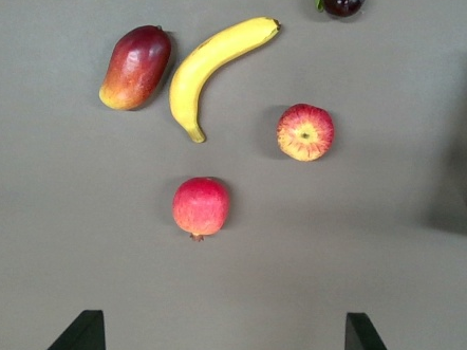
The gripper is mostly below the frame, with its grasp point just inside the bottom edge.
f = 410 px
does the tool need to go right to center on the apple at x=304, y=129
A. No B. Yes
B
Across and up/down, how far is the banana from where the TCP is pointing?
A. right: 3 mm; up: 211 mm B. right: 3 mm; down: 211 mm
A
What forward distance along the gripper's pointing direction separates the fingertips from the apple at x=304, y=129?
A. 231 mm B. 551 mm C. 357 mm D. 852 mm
C
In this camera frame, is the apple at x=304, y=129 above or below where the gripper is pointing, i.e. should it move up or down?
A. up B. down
A
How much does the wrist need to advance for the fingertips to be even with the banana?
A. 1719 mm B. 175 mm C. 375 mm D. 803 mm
C
